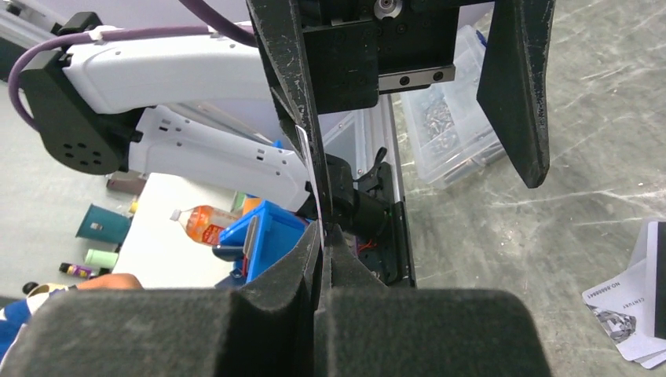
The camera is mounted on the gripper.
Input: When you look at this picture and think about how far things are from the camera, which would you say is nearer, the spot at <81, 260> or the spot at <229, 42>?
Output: spot at <229, 42>
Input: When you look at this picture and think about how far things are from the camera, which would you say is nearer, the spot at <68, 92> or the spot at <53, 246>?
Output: spot at <68, 92>
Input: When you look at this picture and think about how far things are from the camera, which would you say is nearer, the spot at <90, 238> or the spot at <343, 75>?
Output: spot at <343, 75>
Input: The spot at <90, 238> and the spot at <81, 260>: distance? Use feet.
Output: 0.5
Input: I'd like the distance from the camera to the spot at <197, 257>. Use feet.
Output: 5.3
